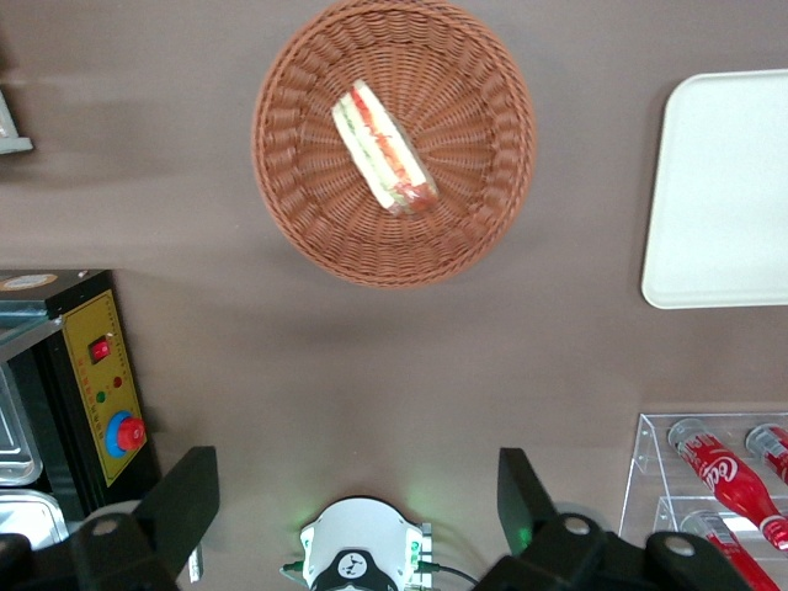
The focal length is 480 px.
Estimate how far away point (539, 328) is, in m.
0.617
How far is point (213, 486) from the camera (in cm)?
14.7
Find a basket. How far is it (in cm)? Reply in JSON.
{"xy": [436, 67], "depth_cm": 50.0}
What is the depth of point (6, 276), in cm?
58.1
